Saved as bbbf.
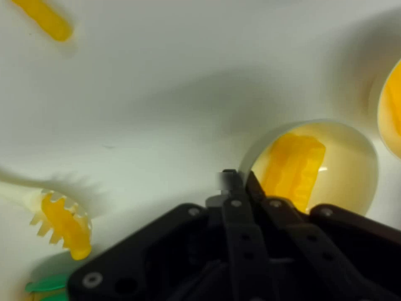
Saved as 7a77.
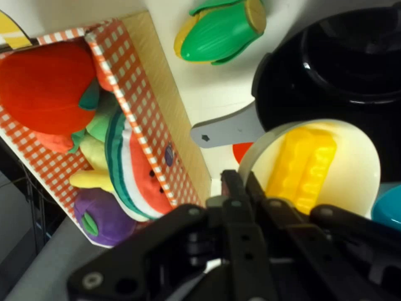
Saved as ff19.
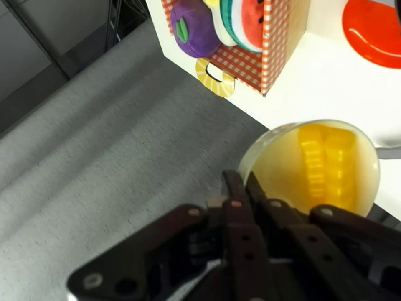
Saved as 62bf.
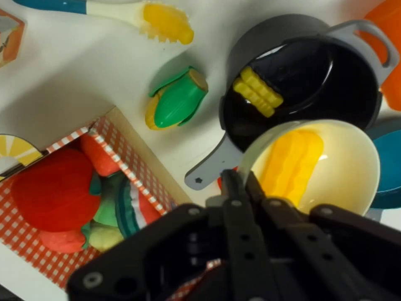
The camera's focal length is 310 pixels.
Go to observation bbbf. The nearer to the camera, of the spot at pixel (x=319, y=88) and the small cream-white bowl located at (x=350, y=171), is the small cream-white bowl located at (x=350, y=171).
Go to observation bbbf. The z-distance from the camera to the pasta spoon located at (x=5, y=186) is 8.6 inches.
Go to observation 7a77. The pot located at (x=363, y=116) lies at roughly 9.6 inches from the camera.
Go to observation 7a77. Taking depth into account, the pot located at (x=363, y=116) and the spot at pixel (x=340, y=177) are 3.3 inches apart.
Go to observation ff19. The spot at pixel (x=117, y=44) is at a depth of 62.2 inches.
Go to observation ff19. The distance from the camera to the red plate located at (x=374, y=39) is 13.0 inches.
